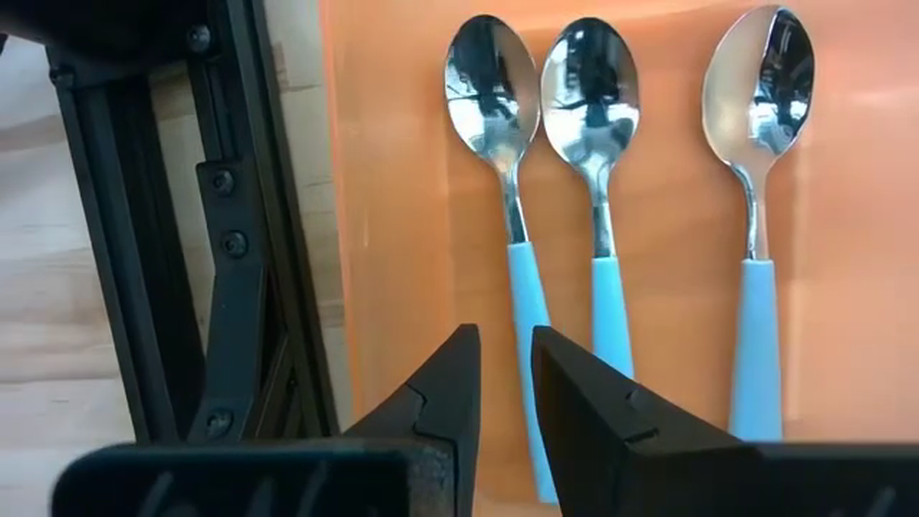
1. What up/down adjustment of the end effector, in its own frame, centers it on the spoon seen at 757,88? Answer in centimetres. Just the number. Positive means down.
-5.7
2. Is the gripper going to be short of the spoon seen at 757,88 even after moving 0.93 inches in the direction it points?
Yes
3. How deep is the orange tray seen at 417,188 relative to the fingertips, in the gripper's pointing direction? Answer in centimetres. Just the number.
5.6
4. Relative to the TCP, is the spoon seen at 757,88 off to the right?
Yes
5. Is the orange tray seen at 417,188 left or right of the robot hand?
left
